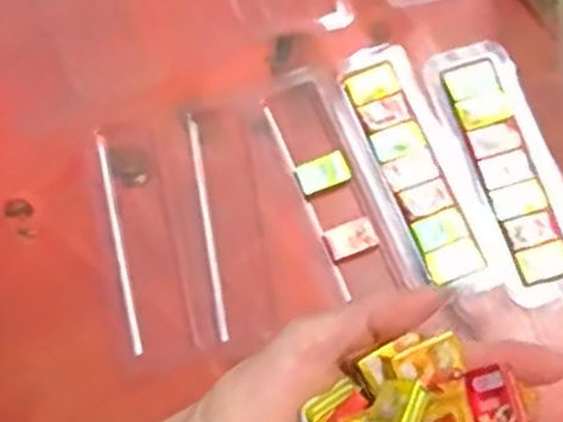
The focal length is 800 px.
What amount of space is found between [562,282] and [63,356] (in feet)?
0.829

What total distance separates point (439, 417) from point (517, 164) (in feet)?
0.619

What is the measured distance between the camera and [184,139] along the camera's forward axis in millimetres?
421

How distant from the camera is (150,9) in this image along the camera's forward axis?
44.9cm

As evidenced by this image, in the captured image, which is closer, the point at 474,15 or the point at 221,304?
the point at 221,304

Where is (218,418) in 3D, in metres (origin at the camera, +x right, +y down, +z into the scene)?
(-0.022, 0.073, 0.278)

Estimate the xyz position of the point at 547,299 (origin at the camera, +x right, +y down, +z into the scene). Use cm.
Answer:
(13.0, 4.4, 39.4)

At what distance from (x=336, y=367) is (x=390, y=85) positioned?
0.618 ft

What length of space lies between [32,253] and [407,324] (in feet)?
0.696

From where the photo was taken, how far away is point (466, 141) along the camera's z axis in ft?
1.372

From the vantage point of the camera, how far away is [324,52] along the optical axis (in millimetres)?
434

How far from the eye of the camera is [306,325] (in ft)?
0.948

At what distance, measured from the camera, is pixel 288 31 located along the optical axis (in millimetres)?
442

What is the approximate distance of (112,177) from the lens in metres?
0.415

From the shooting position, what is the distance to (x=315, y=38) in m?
0.439

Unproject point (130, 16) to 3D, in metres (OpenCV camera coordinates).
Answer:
(-0.086, -0.110, 0.448)

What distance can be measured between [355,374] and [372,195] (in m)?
0.137

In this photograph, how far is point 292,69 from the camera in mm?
433

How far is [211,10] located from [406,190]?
0.151m

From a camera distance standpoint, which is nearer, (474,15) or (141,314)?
(141,314)
